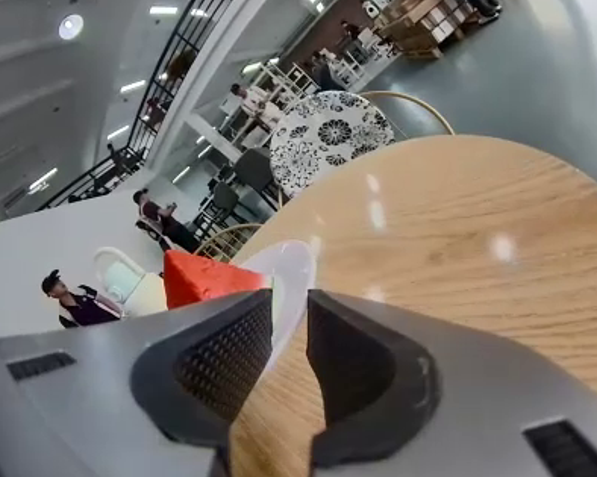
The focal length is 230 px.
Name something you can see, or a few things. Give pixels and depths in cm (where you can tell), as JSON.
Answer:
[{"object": "wedge", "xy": [202, 276], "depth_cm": 14.7}, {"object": "table", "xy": [515, 243]}]

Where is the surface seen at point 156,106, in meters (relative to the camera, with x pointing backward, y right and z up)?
(-4.262, -3.413, 2.971)

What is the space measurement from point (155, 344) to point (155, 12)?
5.893 m

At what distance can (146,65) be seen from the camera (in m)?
3.712

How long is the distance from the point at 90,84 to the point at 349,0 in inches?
247.14

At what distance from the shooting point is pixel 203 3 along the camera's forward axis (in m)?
2.565

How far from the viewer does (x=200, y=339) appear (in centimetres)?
7.0

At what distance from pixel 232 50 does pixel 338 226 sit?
4.777 m

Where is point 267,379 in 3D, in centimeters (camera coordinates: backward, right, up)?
(-20.0, -2.6, -12.8)

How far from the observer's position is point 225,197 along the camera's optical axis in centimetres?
317.9

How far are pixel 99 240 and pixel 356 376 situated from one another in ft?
13.984

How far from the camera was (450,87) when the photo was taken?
1418 millimetres

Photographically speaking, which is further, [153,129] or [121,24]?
[153,129]

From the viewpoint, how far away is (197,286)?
0.458 ft

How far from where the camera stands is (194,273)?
0.476 feet

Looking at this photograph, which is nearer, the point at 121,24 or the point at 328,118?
the point at 328,118

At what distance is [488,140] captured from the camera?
0.156 metres

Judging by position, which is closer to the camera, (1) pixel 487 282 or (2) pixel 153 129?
(1) pixel 487 282
